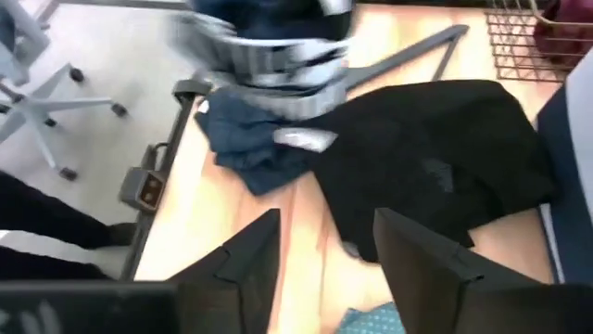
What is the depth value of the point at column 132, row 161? Estimated at 142.3 centimeters.
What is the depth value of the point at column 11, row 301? Estimated at 3.5 centimeters.
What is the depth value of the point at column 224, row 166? Estimated at 41.1 centimeters.
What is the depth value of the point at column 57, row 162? Estimated at 144.6 centimeters.
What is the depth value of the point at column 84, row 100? Estimated at 146.2 centimeters.
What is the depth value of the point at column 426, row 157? Estimated at 37.0 centimeters.
